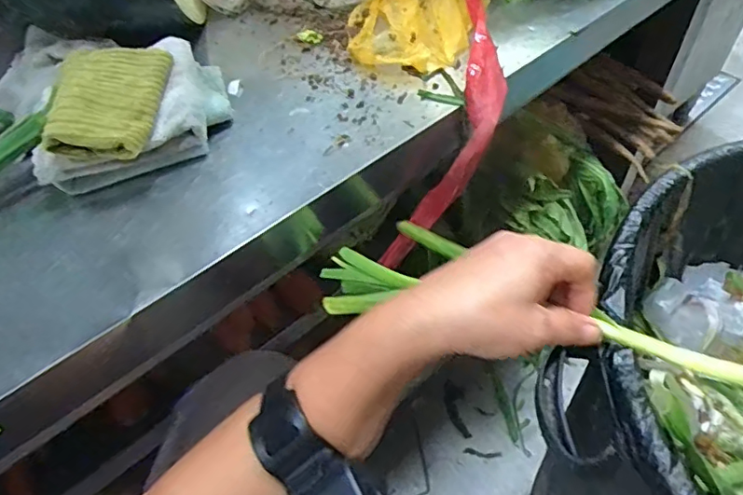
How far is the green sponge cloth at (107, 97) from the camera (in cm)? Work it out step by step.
Endpoints: (49, 104), (160, 104)
Physical size ≈ 9.3 cm
Apparent size = 160 − 49 = 111 px
Focal length ≈ 550 px
Distance = focal length × physical size ÷ apparent size = 550 × 9.3 ÷ 111 = 46.1 cm
